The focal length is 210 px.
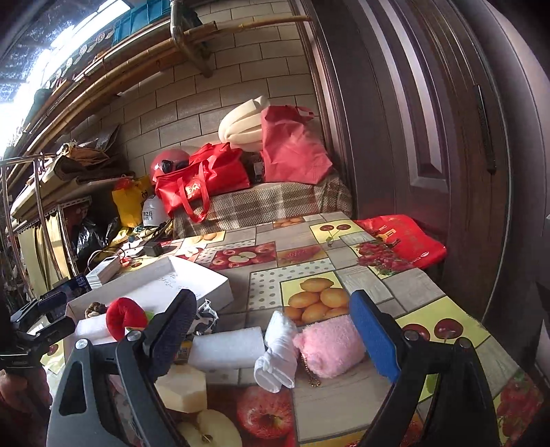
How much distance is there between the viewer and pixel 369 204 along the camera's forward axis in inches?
30.15

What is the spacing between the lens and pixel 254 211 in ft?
2.679

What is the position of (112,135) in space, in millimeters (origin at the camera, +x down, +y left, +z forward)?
(-612, 1002, 937)

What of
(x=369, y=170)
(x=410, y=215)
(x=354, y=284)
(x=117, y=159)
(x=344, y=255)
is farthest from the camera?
(x=117, y=159)

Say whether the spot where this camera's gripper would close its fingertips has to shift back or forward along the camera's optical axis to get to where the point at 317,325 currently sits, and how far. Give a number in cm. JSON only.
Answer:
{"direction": "forward", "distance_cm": 6.4}

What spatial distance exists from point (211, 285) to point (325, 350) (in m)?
0.246

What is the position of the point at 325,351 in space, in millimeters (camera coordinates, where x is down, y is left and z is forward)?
(106, -47, 165)

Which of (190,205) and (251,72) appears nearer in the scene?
(190,205)

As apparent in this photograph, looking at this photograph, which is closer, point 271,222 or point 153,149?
point 271,222

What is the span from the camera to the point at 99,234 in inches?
34.72

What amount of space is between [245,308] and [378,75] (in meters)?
0.916

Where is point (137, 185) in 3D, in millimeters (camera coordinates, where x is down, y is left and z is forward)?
(-259, 723, 951)

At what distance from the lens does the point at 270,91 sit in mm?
975

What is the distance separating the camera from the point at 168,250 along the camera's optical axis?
657 millimetres

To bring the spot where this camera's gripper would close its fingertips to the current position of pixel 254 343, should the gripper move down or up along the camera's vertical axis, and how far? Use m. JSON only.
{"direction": "down", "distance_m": 0.086}

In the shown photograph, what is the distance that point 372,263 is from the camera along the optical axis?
35.2 cm

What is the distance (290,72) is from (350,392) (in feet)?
4.306

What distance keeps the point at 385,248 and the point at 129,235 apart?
3.661ft

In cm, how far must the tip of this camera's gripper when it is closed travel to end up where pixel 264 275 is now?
27.6

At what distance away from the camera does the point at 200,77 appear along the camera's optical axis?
0.941 meters

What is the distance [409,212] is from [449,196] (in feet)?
0.781

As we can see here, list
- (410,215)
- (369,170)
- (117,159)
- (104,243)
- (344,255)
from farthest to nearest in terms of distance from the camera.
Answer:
1. (117,159)
2. (104,243)
3. (369,170)
4. (410,215)
5. (344,255)

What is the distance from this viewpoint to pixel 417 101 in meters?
0.442

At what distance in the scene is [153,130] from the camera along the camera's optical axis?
40.52 inches

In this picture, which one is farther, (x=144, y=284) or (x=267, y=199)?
(x=267, y=199)

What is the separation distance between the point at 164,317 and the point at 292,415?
0.148m

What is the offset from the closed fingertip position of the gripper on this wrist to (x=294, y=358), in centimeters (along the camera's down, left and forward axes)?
(8.2, -2.0, 4.7)
